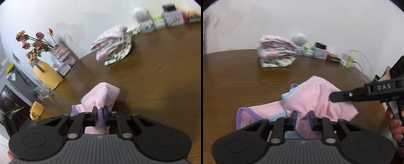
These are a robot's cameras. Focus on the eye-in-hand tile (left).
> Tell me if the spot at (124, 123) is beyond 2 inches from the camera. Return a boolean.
true
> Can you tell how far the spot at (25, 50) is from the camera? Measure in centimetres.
Looks like 113.5 centimetres.
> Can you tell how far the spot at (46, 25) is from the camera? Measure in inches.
Somewhere near 24.0 inches.
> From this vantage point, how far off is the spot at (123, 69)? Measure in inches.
Depth: 11.5 inches.
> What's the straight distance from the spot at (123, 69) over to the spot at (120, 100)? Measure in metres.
Straight line: 0.116 metres.
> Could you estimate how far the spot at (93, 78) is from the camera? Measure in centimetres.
I'd say 37.9 centimetres.
